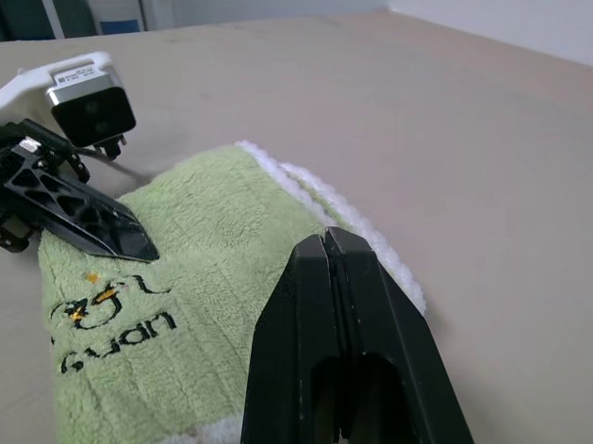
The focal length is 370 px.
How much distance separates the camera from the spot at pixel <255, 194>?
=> 6.8 in.
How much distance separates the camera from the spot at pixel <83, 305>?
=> 5.3 in.
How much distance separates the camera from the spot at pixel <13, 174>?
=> 6.5 in.
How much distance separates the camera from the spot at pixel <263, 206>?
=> 6.4 in.
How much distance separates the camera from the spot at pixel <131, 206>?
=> 7.3 in.
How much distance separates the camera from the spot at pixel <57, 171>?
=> 7.0 in.
